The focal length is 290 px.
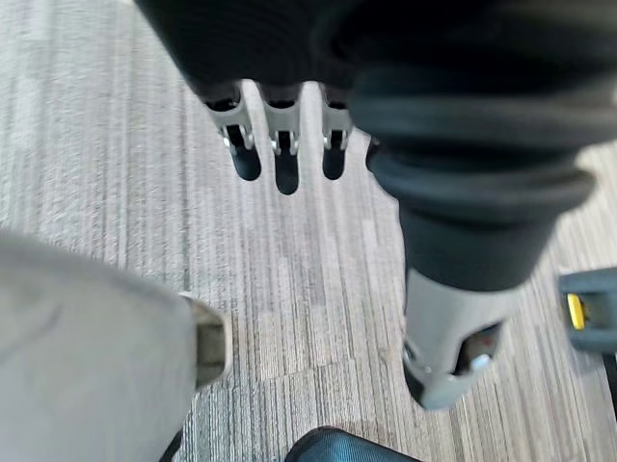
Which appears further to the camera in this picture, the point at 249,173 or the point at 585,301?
the point at 585,301

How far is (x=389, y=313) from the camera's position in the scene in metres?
0.615

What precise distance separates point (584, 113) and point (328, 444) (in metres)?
0.521

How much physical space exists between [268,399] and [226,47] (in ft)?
1.572

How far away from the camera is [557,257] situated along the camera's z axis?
118.6cm

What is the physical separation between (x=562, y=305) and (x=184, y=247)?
1.316 m

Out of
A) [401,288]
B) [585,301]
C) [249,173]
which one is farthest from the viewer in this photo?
[585,301]

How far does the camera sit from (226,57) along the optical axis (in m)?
0.071

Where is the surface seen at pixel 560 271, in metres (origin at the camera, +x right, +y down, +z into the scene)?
(0.979, 0.131, 1.168)

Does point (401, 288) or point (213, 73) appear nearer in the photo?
point (213, 73)

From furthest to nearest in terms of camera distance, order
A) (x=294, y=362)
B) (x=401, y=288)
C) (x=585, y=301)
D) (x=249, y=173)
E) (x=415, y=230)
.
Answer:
(x=585, y=301) → (x=401, y=288) → (x=294, y=362) → (x=249, y=173) → (x=415, y=230)

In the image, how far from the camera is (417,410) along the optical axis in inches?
23.36

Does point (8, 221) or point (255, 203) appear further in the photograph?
point (255, 203)

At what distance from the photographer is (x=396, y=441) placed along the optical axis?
54.8cm

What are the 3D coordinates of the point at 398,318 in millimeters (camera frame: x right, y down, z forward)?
(176, 170, 625)

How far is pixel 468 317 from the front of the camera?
2.45 inches

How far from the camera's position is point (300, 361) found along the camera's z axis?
485 mm

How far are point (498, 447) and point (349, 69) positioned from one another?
0.953 m

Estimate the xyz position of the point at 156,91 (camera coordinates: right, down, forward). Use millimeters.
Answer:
(-252, -232, 459)

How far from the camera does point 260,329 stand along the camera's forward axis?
463mm

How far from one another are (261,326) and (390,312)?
290mm

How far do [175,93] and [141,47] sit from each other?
0.085 meters

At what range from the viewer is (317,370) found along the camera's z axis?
49.7 cm
